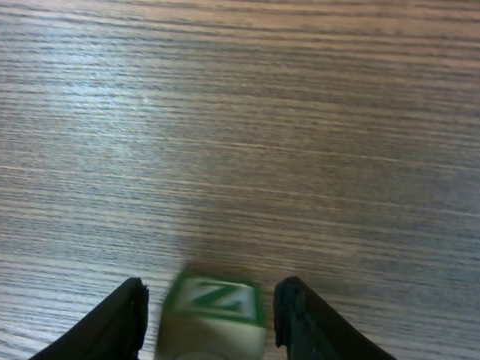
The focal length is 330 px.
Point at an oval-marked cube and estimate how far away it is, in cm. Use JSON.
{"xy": [213, 320], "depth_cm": 8.9}
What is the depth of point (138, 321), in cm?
8.9
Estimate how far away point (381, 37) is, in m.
0.107
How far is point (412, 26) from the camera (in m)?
0.105
